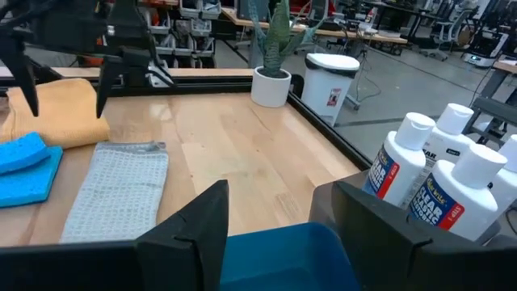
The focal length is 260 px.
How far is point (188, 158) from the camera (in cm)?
44.1
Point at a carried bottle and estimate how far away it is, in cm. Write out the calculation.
Position in the image: (399, 162)
Edges: (382, 146), (423, 168)
Size in the image = sqrt((423 - 382)^2 + (168 - 146)^2) = 47 px
Physical size: about 4.6 cm
Distance from the camera = focal length * physical size / size in the image = 260 * 4.6 / 47 = 25.4 cm
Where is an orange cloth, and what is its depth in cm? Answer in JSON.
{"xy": [67, 124], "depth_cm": 42.3}
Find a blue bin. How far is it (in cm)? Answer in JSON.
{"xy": [289, 258], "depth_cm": 28.3}
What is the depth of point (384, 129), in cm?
262.7
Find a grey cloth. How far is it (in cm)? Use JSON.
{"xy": [111, 215], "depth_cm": 30.5}
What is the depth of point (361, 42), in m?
2.732
